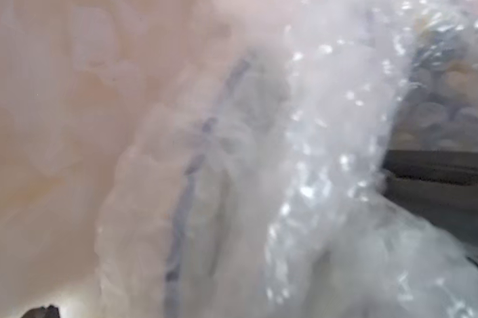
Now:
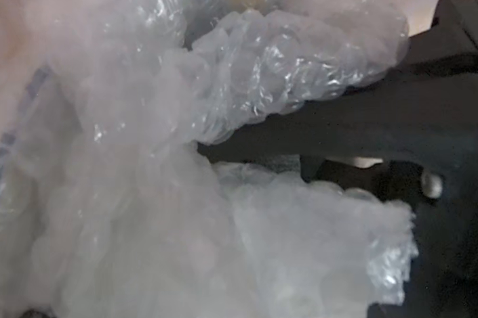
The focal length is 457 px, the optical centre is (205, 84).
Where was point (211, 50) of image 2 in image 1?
moved
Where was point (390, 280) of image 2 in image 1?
moved
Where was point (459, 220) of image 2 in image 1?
moved
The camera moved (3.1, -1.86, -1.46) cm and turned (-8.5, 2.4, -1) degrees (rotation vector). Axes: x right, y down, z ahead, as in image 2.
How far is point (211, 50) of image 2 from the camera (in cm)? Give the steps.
Match in image 1: it moved, so can't triangulate
Estimated depth ≈ 10.2 cm
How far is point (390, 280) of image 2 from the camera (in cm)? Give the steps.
Match in image 1: it moved, so can't triangulate
Estimated depth ≈ 11.0 cm
